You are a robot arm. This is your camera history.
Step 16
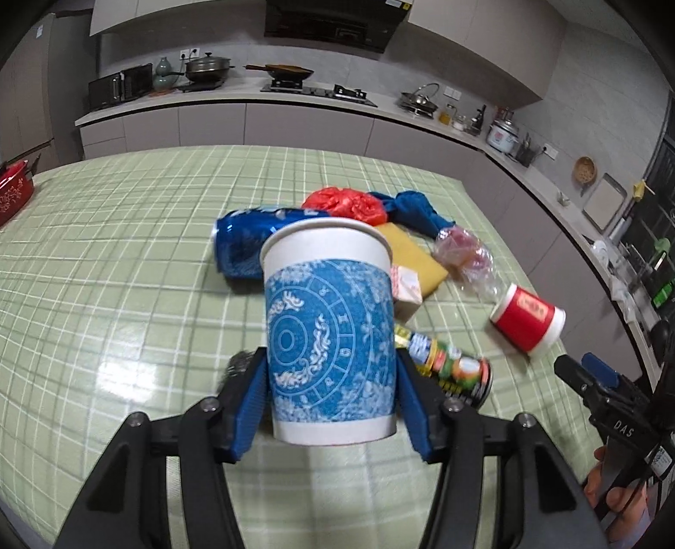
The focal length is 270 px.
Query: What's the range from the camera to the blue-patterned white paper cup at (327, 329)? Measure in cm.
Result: 9.6 cm
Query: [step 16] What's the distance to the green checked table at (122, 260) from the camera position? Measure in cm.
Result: 22.9 cm
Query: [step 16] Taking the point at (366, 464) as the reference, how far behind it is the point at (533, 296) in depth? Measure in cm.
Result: 9.1 cm
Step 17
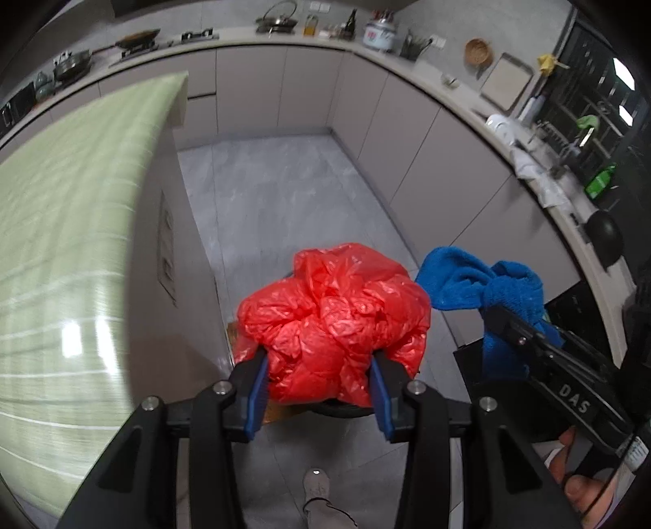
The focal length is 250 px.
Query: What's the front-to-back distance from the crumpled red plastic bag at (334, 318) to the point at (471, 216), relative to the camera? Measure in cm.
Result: 77.6 cm
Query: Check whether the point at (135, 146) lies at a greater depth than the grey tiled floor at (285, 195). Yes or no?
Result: no
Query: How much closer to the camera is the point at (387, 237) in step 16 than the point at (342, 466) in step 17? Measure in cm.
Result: 47.6 cm
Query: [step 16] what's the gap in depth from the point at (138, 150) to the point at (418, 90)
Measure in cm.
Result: 37.3 cm
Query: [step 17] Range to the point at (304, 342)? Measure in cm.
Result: 9.4 cm
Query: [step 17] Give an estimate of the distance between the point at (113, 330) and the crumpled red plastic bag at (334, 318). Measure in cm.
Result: 13.4 cm
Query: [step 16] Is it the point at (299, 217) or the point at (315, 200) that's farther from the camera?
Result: the point at (315, 200)
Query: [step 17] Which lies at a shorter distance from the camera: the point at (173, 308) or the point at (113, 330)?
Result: the point at (113, 330)
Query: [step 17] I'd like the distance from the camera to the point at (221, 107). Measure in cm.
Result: 129.9 cm
